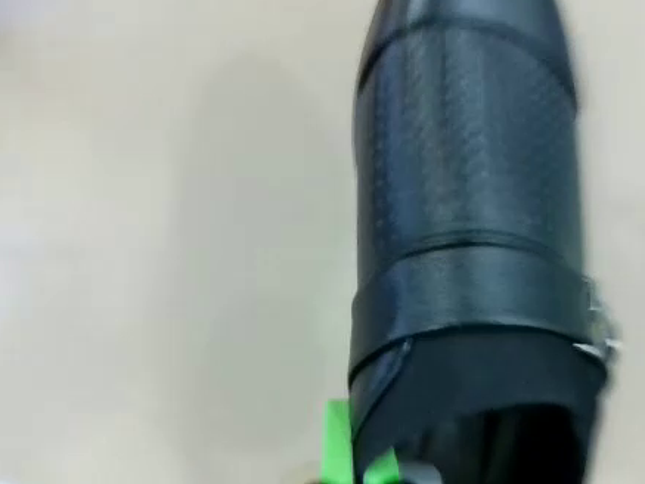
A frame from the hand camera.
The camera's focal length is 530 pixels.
how far is it the spot at column 363, row 418 to the spot at column 601, row 465
Use m. Answer: Close to 0.275 m.
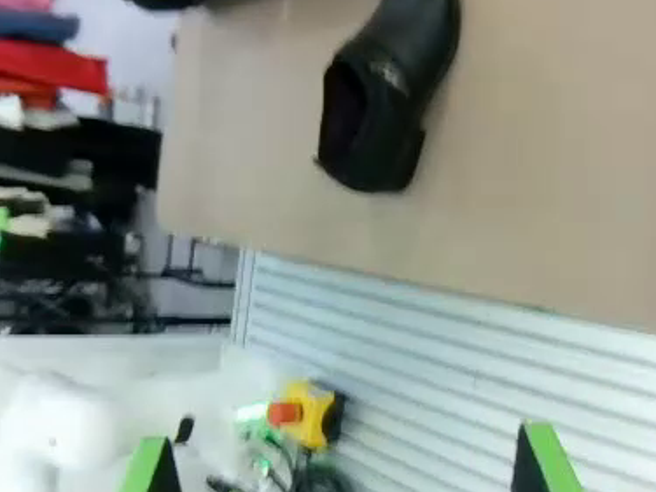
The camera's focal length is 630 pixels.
how far is it the spot at column 355, row 93 to the spot at column 167, row 58
Use m. Answer: Close to 2.774 m.
